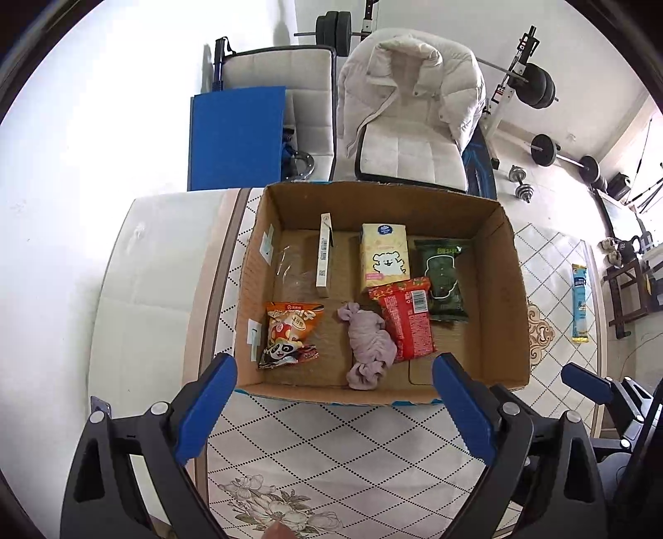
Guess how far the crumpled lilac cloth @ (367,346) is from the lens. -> It's 0.307 m away.
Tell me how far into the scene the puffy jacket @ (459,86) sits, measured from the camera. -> That's 0.694 m.
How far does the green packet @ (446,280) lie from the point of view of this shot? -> Maybe 0.328 m.
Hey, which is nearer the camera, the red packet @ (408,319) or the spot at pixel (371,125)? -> The red packet @ (408,319).
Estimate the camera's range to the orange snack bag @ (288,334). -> 0.298 m or so.
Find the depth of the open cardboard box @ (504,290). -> It's about 0.299 m away.
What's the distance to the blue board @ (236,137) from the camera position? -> Around 0.650 m.
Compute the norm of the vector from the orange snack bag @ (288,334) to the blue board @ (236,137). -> Approximately 0.668 m.
